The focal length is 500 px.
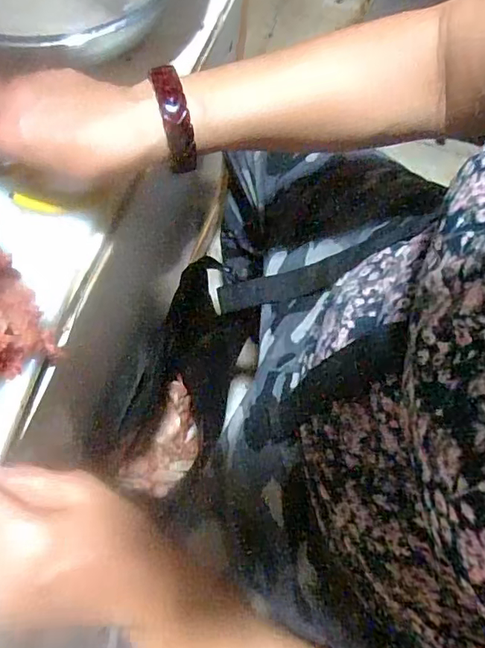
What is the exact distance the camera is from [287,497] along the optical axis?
44.1 cm

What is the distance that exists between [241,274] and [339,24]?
0.936m

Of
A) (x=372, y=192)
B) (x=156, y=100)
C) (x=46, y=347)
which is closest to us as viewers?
(x=156, y=100)

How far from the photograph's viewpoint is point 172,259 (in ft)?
3.338

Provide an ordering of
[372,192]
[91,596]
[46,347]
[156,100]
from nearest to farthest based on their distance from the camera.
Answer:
1. [91,596]
2. [156,100]
3. [46,347]
4. [372,192]

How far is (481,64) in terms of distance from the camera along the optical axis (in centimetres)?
30.2

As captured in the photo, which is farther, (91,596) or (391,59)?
(391,59)

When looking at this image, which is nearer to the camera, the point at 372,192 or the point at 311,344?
the point at 311,344

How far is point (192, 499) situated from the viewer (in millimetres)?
482

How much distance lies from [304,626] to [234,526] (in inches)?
3.55

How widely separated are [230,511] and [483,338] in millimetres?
304

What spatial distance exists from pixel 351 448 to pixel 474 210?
185 mm

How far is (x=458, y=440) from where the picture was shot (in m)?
0.227

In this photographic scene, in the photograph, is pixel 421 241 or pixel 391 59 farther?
pixel 421 241

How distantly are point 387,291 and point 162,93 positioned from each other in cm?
20.5

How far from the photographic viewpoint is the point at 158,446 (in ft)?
3.105

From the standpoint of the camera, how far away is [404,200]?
0.550 metres

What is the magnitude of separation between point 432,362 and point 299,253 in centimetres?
30.7

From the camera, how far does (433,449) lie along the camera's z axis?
24.0cm

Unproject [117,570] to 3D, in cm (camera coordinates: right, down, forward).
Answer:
(-6.5, 12.3, 25.9)

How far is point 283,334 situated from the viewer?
515 mm

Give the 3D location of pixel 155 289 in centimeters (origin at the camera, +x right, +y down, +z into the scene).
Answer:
(-19.0, -7.5, 103.9)

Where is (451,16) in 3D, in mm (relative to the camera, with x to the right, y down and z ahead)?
(128, -194, 318)
